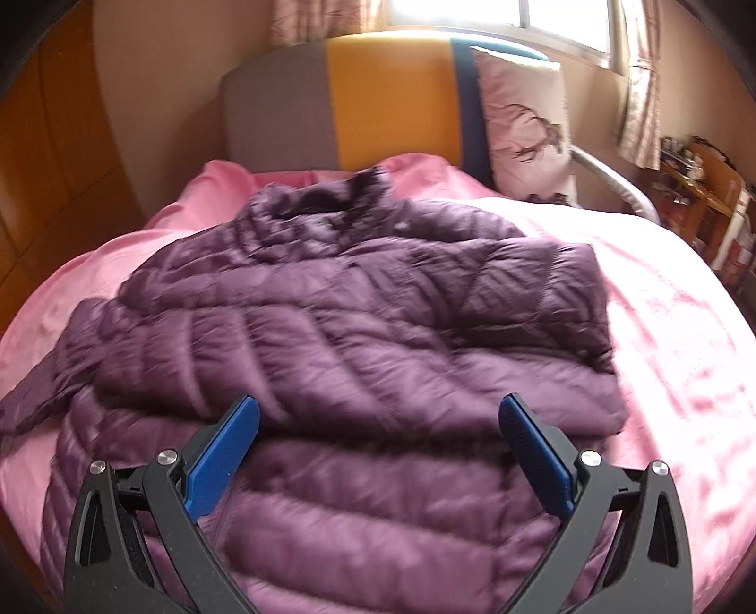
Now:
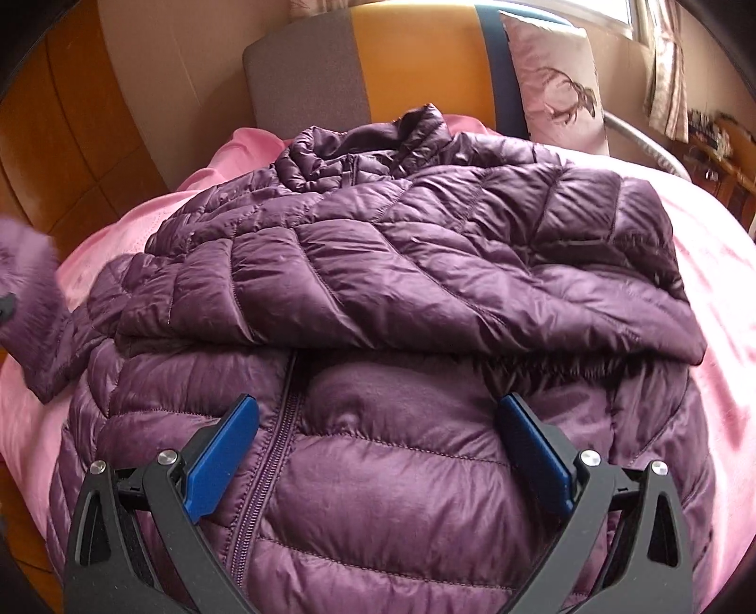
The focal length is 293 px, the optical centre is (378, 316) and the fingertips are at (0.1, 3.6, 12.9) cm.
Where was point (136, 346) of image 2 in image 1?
[114, 400]
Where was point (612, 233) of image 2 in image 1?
[536, 315]
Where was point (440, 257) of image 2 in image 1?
[359, 351]
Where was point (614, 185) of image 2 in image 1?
[547, 260]
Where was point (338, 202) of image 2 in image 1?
[280, 286]
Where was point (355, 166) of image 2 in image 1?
[303, 234]
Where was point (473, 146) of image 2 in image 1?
[412, 216]
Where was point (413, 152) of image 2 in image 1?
[357, 221]
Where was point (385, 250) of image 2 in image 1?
[313, 342]
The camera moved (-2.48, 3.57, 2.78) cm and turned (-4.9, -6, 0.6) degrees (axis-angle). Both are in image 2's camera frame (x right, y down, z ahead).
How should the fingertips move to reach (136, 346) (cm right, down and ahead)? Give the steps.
In image 1: (114, 400)
Lens distortion: too large to triangulate
Depth ≈ 15.0 cm
Right of the camera ≈ -16.8 cm
Down from the camera ≈ 2.1 cm
From the fingertips = (right, down, depth) - fingertips = (-16.8, 2.1, 15.0) - (0.1, 3.6, 12.9) = (-16.9, -1.5, 2.1) cm
If I closed now, would that point be between the fingertips? no
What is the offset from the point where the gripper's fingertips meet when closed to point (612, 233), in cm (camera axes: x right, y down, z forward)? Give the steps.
In image 1: (536, 315)
Lens distortion: too large to triangulate
Depth ≈ 13.4 cm
Right of the camera ≈ 14.7 cm
Down from the camera ≈ -5.2 cm
From the fingertips = (right, down, depth) - fingertips = (14.7, -5.2, 13.4) - (0.1, 3.6, 12.9) = (14.6, -8.8, 0.5) cm
If I closed now, would that point be between the fingertips? no
